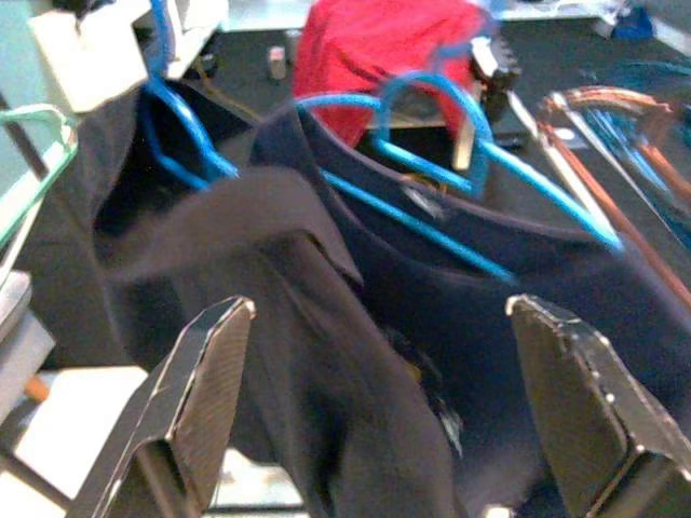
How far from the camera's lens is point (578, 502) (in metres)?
0.080

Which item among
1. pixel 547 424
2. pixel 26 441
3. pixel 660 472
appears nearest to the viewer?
pixel 660 472

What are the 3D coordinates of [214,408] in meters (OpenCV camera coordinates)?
(-0.025, 0.028, 0.082)

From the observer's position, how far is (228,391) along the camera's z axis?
0.298 feet

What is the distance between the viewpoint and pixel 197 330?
0.089m

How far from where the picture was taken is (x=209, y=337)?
86 millimetres

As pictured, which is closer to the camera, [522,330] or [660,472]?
[660,472]

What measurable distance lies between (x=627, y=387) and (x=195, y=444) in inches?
2.90

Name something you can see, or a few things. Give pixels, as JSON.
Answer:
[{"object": "dark garment", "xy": [356, 324]}]

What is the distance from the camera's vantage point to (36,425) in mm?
915

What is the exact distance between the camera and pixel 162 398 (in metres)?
0.073

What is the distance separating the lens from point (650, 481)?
2.64 inches

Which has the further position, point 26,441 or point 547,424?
point 26,441

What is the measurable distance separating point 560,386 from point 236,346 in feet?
0.222

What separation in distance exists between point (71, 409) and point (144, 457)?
107.0 centimetres

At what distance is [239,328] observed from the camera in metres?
0.099

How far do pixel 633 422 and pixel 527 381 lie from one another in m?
0.036

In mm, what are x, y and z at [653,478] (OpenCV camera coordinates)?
(46, 33, 67)
